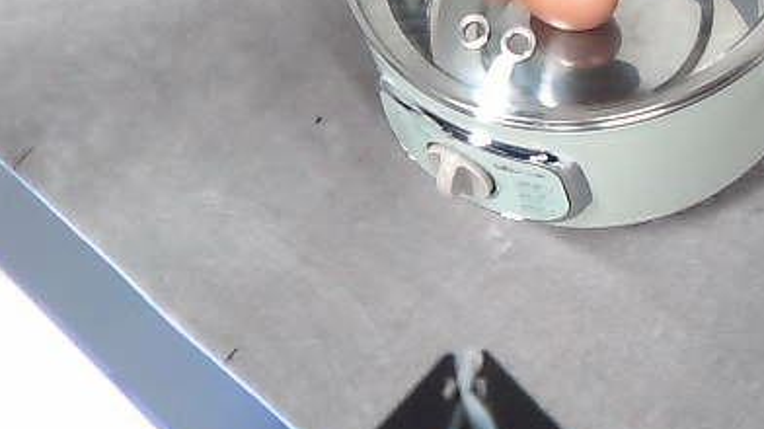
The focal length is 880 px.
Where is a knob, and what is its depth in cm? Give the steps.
Position in the image: (458, 178)
Edge pixels: (429, 159), (487, 194)
Apparent span = sqrt((487 - 429)**2 + (194 - 159)**2) = 68 px
Actual span ~ 3.4 cm
Depth = focal length * actual span / apparent span = 880 * 3.4 / 68 = 44.0 cm
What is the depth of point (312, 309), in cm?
52.3
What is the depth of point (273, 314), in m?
0.526
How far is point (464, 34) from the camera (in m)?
0.401
